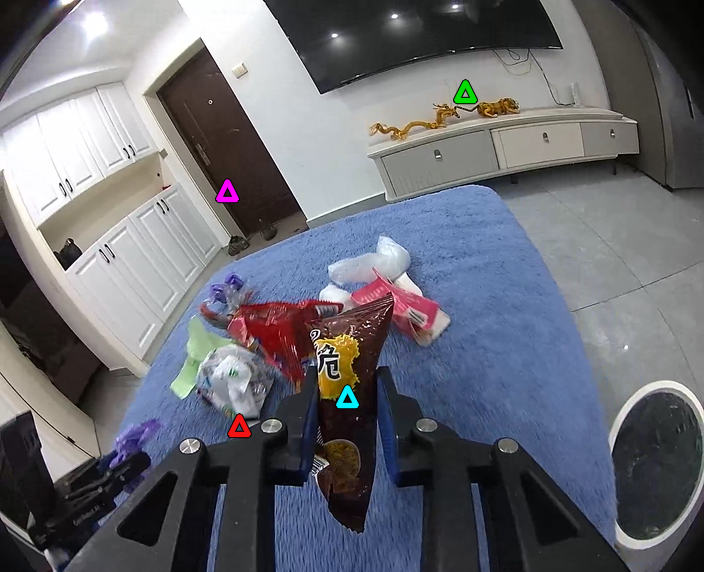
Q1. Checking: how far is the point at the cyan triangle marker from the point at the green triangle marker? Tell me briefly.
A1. approx 168.2cm

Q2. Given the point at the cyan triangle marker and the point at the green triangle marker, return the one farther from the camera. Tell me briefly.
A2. The point at the green triangle marker, I'd say.

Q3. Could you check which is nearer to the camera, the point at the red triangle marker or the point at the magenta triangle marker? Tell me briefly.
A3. The point at the red triangle marker, I think.

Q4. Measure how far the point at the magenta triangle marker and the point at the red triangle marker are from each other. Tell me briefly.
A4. Close to 264.8cm.

